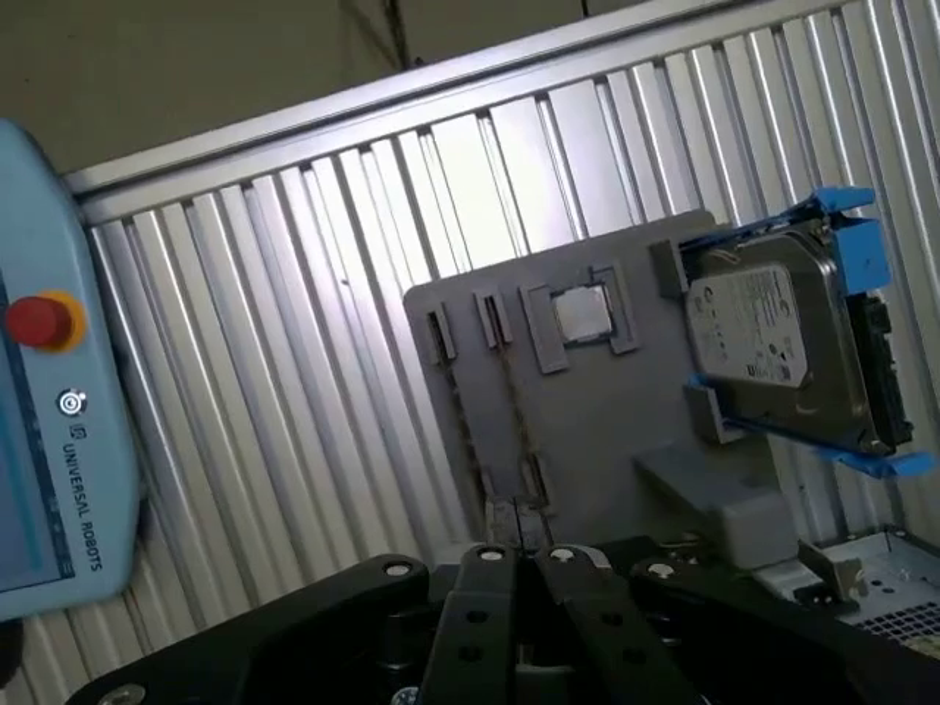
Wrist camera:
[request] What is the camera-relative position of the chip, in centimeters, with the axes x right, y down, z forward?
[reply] (7.0, -3.0, 36.3)
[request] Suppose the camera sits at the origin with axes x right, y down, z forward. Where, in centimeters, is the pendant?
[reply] (-25.8, 5.0, 34.6)
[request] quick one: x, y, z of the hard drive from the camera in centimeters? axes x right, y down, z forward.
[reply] (14.5, -0.7, 27.9)
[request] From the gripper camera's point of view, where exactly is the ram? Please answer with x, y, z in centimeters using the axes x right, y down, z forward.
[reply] (2.9, 2.7, 37.1)
